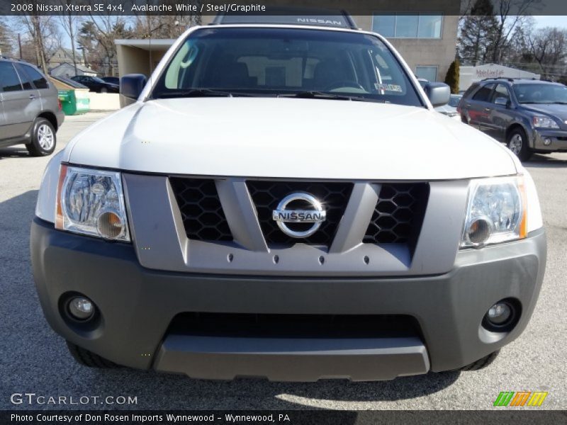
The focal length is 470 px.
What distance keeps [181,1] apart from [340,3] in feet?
33.5

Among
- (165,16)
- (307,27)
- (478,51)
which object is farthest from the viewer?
(478,51)

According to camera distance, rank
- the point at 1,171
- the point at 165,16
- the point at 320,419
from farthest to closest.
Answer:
the point at 165,16 > the point at 1,171 > the point at 320,419

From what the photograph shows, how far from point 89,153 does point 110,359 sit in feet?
2.48

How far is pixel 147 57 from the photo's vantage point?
27016 millimetres

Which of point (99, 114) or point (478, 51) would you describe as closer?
point (99, 114)

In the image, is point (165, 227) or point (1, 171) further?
point (1, 171)

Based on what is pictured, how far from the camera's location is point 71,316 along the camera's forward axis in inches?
68.3

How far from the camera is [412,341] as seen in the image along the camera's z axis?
1.65 m

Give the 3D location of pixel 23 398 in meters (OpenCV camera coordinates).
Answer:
(-1.15, 0.82, 2.09)

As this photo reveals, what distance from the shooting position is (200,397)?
6.97ft

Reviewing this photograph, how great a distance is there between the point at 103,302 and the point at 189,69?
6.15ft

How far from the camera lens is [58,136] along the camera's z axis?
12789 millimetres

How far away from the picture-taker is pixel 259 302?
1.58 metres

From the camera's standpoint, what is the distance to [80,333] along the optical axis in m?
1.72

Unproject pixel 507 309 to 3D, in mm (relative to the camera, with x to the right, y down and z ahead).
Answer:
(837, 362, 1777)

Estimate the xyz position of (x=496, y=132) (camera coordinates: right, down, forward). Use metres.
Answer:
(4.56, -1.71, 10.16)

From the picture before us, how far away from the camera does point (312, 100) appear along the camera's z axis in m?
2.59

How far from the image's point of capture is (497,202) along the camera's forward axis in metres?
1.75

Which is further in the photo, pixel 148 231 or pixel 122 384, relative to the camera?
pixel 122 384

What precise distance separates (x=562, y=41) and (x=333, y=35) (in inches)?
2917

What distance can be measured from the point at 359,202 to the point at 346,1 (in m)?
32.0

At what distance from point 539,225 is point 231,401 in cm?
149
